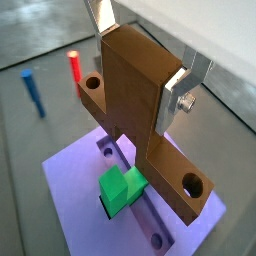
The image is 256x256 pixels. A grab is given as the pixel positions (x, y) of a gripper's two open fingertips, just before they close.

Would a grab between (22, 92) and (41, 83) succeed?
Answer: Yes

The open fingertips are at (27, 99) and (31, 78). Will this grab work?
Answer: Yes

